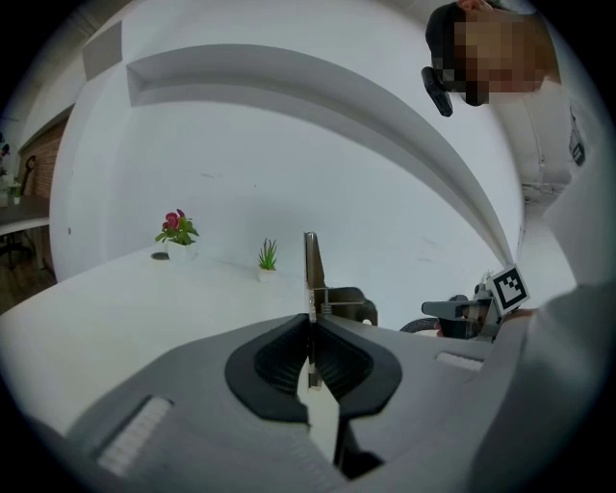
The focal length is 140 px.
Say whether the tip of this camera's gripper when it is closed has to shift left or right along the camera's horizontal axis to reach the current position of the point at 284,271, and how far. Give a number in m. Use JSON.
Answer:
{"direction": "left", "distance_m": 0.096}

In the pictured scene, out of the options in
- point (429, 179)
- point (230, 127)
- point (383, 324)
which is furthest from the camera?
point (383, 324)

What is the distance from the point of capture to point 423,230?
0.64 m

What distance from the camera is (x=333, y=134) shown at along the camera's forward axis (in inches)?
18.54

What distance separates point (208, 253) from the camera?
1.521 ft

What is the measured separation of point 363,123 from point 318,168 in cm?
30.1

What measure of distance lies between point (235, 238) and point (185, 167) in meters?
0.33

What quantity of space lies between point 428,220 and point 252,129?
909 mm

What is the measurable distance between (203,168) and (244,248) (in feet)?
1.05

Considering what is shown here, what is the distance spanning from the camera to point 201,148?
0.39m

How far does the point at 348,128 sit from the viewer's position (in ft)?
1.56

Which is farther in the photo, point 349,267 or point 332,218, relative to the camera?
point 349,267

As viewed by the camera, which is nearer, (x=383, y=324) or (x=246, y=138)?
(x=246, y=138)

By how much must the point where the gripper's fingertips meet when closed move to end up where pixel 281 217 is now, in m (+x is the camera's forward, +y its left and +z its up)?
(0.384, 0.100, 0.148)

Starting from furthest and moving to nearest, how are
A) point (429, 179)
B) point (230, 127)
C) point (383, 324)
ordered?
point (383, 324) > point (429, 179) > point (230, 127)

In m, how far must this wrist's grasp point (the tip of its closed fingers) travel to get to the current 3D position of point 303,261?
0.43

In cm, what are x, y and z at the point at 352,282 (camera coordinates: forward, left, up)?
(60.2, -19.4, -16.6)

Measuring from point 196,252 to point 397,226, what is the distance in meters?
0.83

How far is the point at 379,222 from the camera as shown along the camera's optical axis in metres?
0.57

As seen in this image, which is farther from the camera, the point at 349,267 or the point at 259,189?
the point at 349,267

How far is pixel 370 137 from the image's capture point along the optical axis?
499 mm

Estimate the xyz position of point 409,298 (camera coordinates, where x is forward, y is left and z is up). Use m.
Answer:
(0.707, -0.582, -0.309)

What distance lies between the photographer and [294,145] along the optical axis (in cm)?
45.4

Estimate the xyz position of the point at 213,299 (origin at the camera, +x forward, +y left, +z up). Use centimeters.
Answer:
(28.2, 21.4, -12.6)

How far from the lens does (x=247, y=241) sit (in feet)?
1.59

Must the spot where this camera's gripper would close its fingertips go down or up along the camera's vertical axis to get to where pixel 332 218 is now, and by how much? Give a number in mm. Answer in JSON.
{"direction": "up", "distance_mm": 151}

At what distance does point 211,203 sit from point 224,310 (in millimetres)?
362
